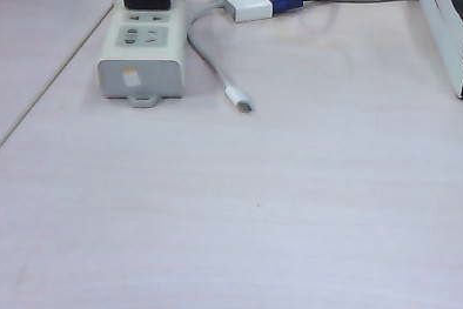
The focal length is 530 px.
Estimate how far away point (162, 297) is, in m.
0.249
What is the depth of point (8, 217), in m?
0.281
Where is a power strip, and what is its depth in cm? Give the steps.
Position in the image: (140, 66)
Edges: (105, 40), (186, 40)
Apparent size = 186 − 105 = 81 px
Real size ≈ 5.5 cm
Distance from the camera = focal length × real size ÷ apparent size = 530 × 5.5 ÷ 81 = 36.0 cm
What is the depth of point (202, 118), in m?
0.369
